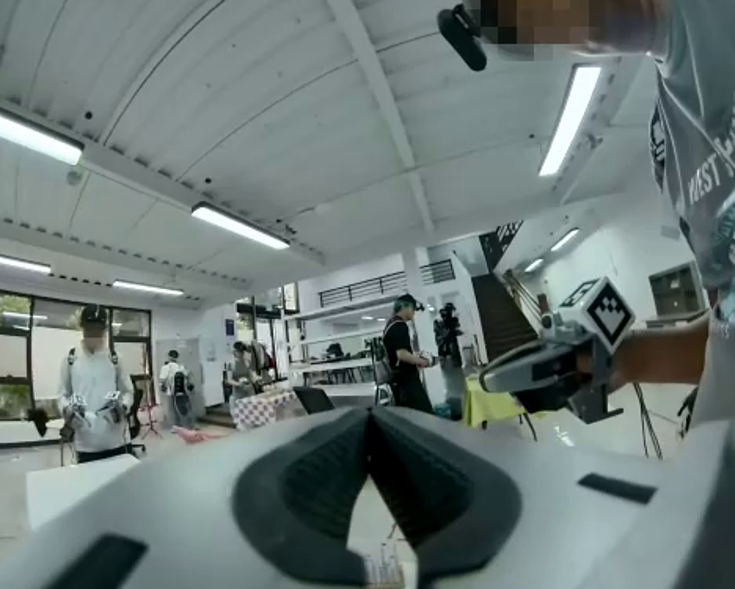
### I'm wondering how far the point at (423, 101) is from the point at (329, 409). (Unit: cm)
238.0 centimeters

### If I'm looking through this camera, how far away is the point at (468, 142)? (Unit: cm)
179.7 centimeters

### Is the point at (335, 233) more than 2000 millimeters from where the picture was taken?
yes

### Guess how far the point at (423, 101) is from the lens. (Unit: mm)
1371 millimeters

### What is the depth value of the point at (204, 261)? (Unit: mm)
3157 millimeters

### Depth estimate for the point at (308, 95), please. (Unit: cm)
121.8 centimeters

